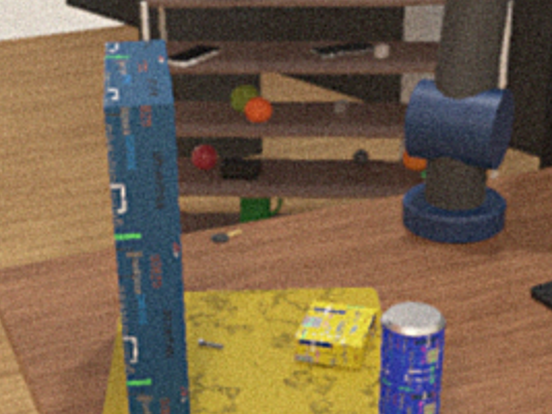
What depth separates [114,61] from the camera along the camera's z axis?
1.046m

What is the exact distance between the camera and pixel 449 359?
45.51 inches

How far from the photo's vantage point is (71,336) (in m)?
1.204

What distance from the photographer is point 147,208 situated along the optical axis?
96.6cm

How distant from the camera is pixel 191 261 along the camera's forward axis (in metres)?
1.367

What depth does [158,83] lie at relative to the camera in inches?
38.59

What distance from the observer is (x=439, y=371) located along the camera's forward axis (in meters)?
0.970

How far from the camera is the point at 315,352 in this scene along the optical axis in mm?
1145

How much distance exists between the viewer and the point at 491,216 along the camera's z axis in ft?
4.591
